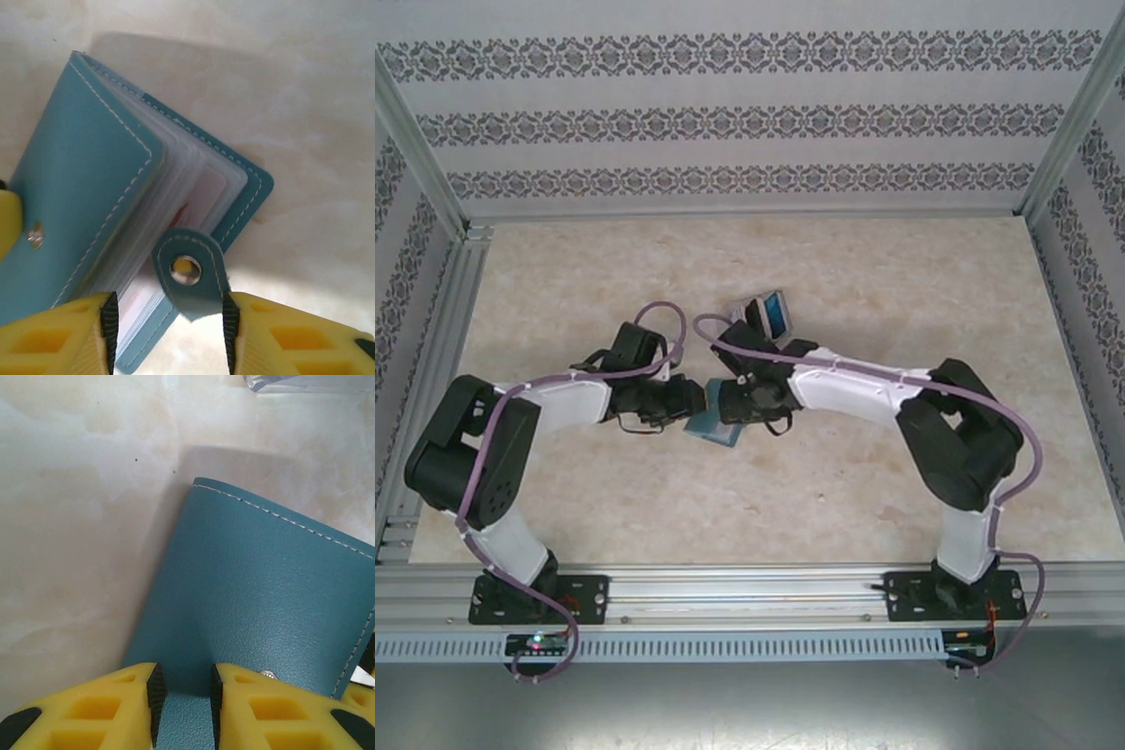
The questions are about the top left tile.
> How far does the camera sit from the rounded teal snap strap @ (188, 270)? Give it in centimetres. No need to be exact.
10
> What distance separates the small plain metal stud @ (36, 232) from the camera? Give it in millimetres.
100
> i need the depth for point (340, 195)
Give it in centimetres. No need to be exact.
11
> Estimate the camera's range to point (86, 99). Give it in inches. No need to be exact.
4
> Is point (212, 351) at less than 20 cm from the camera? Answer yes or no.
Yes
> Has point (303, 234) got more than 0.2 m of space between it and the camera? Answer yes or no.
No
